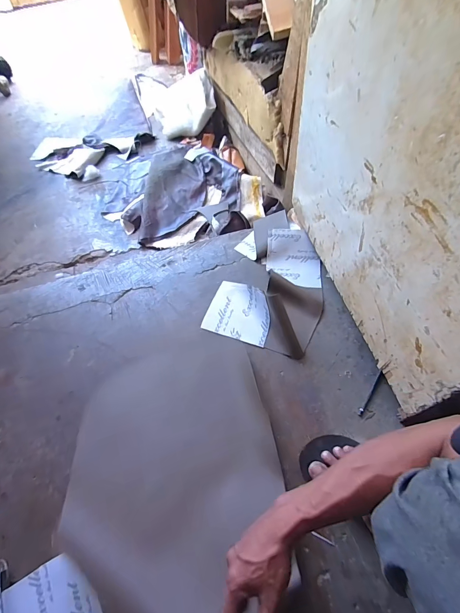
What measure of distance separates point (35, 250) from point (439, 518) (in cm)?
123.6

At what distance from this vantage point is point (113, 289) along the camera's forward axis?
798 millimetres

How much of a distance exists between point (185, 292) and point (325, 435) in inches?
18.21

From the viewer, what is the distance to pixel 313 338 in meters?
0.688

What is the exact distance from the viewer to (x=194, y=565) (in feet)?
1.693

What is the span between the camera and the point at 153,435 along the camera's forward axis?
1.972ft

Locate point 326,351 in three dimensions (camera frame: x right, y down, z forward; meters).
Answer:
(0.218, 0.105, 0.673)

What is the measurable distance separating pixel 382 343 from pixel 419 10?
0.458 m

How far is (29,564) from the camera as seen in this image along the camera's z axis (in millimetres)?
513

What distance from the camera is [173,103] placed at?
1274mm

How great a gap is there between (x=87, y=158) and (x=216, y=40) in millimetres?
636

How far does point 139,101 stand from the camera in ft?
4.883

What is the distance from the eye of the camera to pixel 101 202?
117.2 centimetres

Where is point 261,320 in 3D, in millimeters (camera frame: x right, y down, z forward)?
(77, 36, 712)

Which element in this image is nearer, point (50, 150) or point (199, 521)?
point (199, 521)

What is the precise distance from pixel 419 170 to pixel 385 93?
0.117m

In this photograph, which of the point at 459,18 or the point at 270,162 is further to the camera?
the point at 270,162

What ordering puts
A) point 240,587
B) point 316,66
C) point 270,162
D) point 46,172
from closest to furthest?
point 240,587 < point 316,66 < point 270,162 < point 46,172

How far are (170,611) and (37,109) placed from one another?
1.998 metres

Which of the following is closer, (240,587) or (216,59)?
(240,587)

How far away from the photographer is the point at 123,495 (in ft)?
1.751

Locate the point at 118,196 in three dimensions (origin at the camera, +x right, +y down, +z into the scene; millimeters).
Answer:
(-417, -410, 1164)

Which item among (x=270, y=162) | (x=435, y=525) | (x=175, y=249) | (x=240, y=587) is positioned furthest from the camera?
(x=270, y=162)
